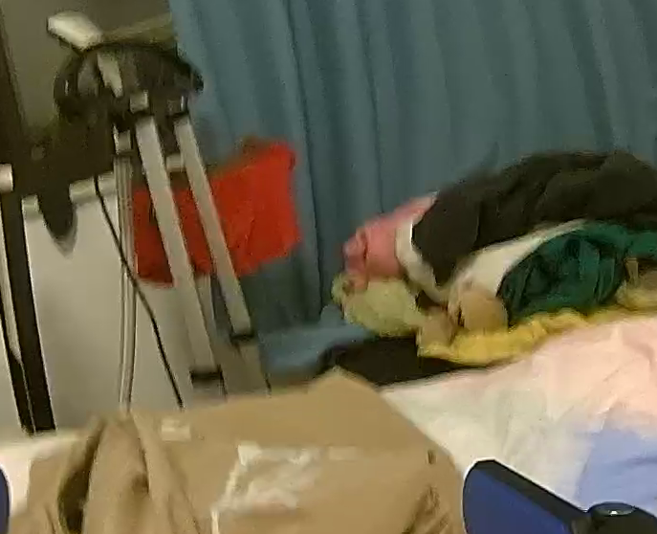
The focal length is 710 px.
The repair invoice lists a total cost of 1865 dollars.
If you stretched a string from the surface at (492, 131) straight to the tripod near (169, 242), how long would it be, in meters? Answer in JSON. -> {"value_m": 0.80}
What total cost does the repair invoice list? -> 1865 dollars
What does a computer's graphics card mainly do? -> It processes and renders the images shown on the display.
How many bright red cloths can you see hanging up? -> One
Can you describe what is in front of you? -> A tan garment lies on a bed-like surface, with a pile of colourful clothes behind it, a metal tripod-like stand and red cloth to the left, and a blue curtain in the background.
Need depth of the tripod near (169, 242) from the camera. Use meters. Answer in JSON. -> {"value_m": 1.03}
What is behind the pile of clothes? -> A blue curtain is behind the pile of clothes.
